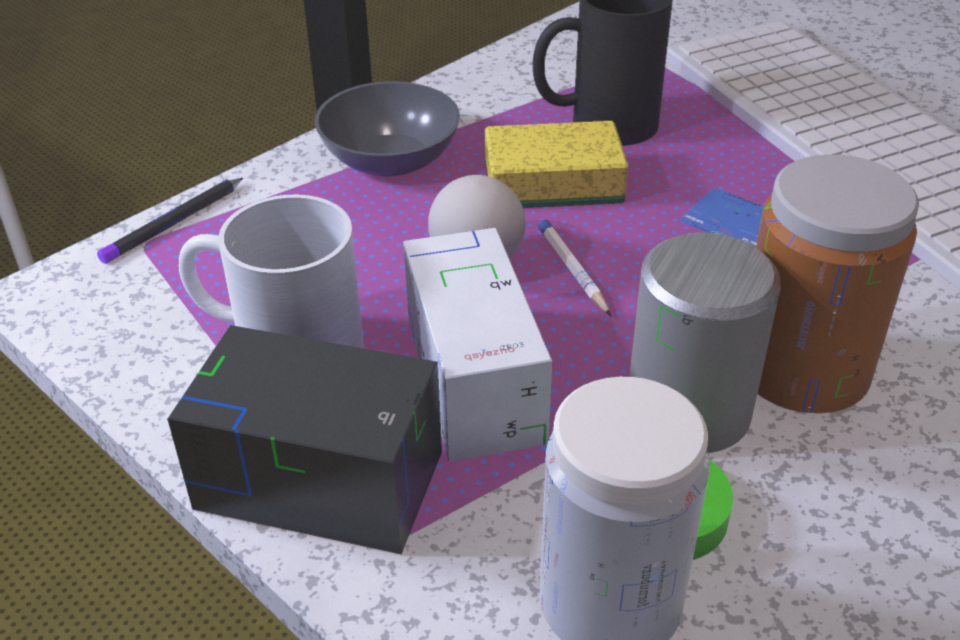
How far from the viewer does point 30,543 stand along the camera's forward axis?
5.645 feet

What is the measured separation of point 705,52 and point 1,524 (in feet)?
4.449

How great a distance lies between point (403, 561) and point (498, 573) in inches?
2.00

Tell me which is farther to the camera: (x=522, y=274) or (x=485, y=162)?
(x=485, y=162)

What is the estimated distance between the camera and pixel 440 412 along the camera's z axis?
634 millimetres

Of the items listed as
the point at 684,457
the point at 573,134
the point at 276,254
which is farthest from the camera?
the point at 573,134

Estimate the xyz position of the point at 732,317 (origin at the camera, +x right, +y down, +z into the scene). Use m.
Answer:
(0.130, -0.001, 0.565)

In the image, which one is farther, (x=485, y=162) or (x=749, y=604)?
(x=485, y=162)

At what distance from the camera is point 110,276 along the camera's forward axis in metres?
0.768

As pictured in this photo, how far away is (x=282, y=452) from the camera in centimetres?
55.3

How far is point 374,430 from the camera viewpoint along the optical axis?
552 millimetres

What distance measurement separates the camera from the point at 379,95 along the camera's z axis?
0.900m

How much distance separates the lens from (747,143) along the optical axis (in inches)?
35.16

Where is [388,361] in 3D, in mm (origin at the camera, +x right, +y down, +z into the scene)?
(-49, 22, 591)

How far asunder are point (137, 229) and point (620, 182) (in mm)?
354

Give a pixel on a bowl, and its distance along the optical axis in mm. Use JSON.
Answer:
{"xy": [387, 126], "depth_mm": 902}

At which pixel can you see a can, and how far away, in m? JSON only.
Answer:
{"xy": [707, 326], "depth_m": 0.568}

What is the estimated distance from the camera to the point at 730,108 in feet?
3.046

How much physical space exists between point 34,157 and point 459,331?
7.383 ft
